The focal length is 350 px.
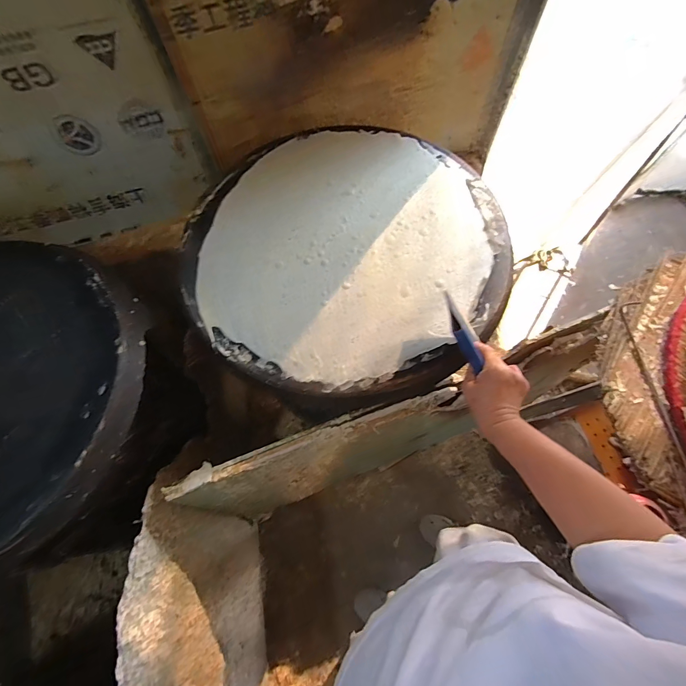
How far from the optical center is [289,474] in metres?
0.742

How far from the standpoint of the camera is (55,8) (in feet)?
1.903

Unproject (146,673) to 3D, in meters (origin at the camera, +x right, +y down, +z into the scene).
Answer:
(-0.299, 0.502, 0.534)

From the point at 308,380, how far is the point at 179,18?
2.278 ft

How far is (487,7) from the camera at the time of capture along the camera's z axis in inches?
29.88

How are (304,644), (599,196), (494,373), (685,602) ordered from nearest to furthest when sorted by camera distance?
(685,602) < (494,373) < (304,644) < (599,196)

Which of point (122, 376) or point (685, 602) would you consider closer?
point (685, 602)

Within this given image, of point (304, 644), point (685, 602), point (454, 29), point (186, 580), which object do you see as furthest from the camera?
point (304, 644)

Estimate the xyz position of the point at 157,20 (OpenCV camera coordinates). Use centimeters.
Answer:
(-33.0, -57.2, 62.3)

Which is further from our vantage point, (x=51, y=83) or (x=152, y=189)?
(x=152, y=189)

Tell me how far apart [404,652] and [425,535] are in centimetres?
84.4

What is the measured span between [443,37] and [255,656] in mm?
1562

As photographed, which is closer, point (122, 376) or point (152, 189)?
point (122, 376)

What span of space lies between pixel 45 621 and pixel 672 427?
1636mm

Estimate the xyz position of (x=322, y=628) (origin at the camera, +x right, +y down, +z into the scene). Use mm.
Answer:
(-59, 836, 1027)

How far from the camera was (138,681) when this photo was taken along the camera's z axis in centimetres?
51.4

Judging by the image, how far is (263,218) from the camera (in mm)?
693

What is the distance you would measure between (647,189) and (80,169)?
2.035 meters

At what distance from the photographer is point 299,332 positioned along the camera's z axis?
595 mm

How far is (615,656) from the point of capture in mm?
181

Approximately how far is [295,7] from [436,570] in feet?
3.287

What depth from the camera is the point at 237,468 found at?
1.987ft

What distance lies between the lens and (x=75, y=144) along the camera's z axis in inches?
30.11
